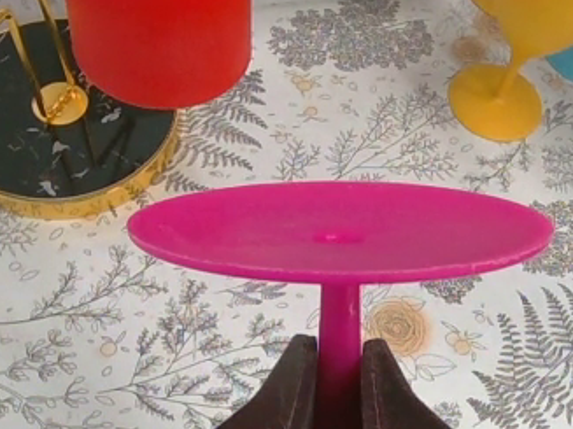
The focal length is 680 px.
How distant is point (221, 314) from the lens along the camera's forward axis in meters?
0.425

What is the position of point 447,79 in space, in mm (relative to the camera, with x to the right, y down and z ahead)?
(127, -105, 534)

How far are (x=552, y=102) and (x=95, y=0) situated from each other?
379 mm

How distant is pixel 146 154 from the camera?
1.498 feet

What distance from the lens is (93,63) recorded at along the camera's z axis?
0.309 meters

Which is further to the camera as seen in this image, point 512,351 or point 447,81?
point 447,81

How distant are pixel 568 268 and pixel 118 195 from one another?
0.307m

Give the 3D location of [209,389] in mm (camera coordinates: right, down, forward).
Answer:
(-45, 103, 401)

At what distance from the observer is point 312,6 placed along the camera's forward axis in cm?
56.3

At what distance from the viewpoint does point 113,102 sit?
47.6 cm

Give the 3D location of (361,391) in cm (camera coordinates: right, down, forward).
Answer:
(1.3, 3.0, 11.5)

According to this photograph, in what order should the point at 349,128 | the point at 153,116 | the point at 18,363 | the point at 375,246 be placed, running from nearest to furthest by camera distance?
the point at 375,246 → the point at 18,363 → the point at 153,116 → the point at 349,128

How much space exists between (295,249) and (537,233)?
0.043m

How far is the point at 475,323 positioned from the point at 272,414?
36.0 cm

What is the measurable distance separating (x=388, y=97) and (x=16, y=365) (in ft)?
1.035

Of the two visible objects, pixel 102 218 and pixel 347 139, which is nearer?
pixel 102 218

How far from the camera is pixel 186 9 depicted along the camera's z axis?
282mm

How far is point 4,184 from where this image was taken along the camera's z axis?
0.439m

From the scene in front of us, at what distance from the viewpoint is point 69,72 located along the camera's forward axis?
0.481 metres

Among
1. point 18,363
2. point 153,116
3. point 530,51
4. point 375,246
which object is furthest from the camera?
point 153,116

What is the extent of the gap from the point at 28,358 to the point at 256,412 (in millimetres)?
344

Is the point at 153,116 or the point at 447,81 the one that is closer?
the point at 153,116

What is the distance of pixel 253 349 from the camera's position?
16.33 inches
